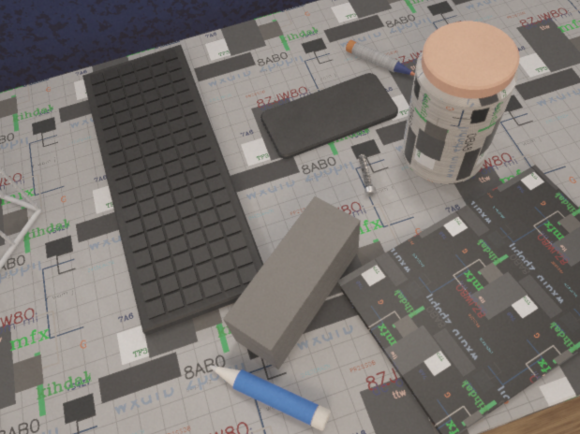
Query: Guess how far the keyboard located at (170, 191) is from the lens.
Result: 58.4 cm
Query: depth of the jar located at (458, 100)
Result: 46.4 cm
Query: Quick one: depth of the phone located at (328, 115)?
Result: 62.6 cm
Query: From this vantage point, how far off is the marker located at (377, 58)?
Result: 65.7 cm
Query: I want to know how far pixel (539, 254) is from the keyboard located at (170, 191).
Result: 38.2 cm
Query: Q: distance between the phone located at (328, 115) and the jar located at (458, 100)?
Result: 19.1 cm
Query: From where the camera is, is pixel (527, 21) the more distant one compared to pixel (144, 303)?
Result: Yes
